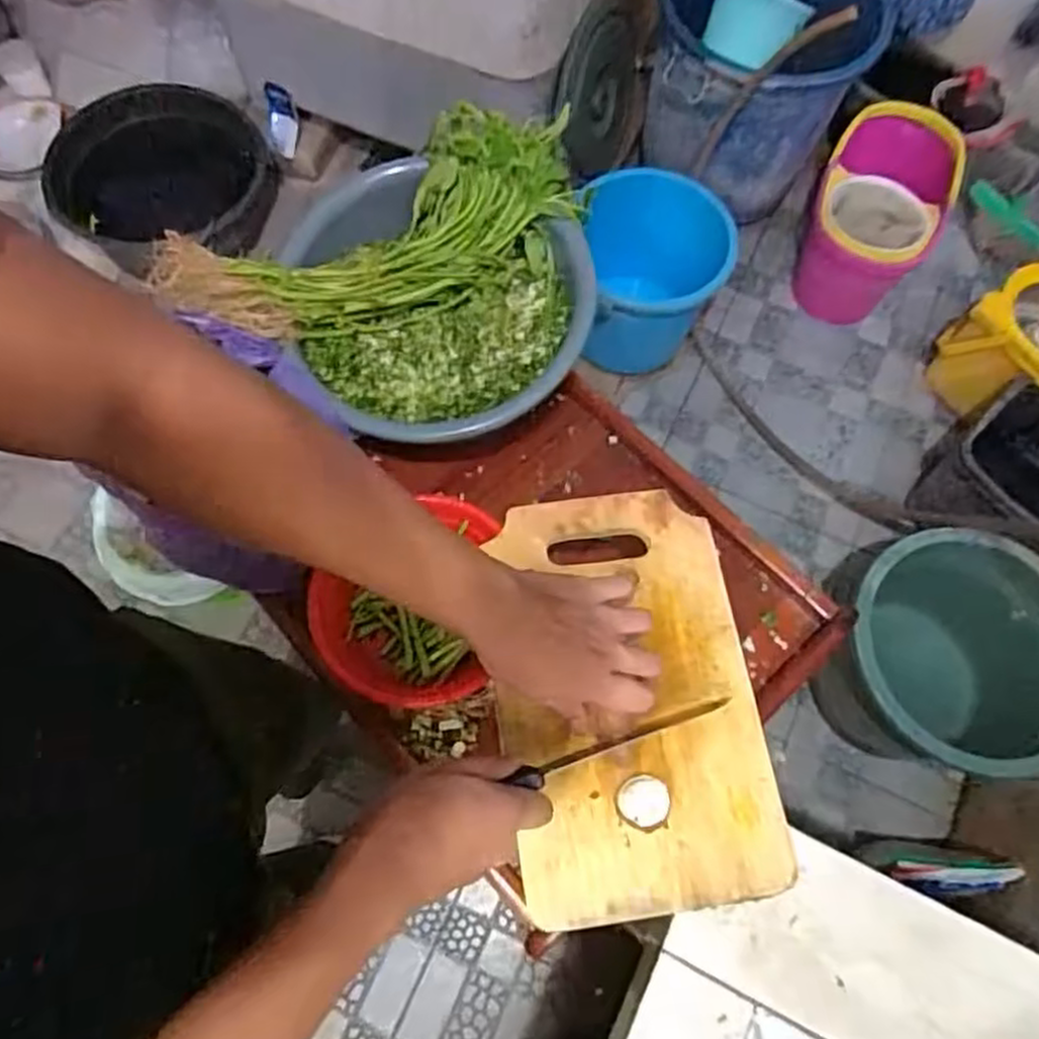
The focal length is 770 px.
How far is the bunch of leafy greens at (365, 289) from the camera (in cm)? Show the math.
Opposite edges: (155, 295), (568, 112)
Physical size ~ 44.6 cm
Apparent size = sqrt((568 - 155)**2 + (295 - 112)**2) = 452 px
Distance from the camera = focal length * physical size / apparent size = 770 * 44.6 / 452 = 76.0 cm
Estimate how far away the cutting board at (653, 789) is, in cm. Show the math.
Opposite edges: (598, 495), (662, 918)
Physical size ~ 30.5 cm
Apparent size = sqrt((662 - 598)**2 + (918 - 495)**2) = 428 px
Distance from the camera = focal length * physical size / apparent size = 770 * 30.5 / 428 = 54.9 cm
